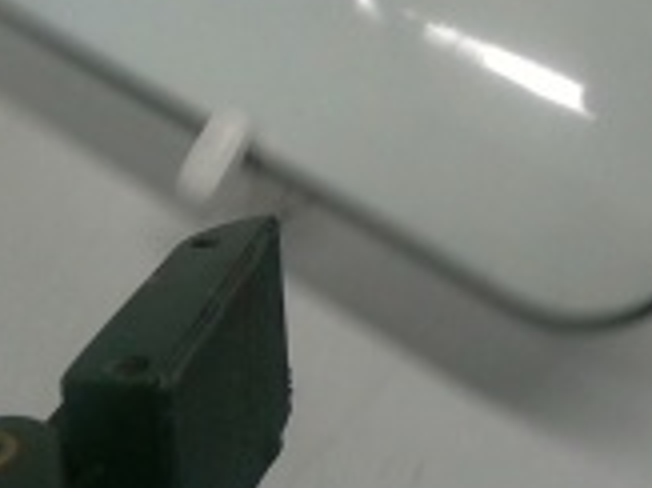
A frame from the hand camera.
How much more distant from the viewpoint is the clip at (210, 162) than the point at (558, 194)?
3.4 cm
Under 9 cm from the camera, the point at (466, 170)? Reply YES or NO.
NO
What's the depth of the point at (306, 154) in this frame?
21.4 cm
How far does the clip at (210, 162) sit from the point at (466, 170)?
6.3 cm
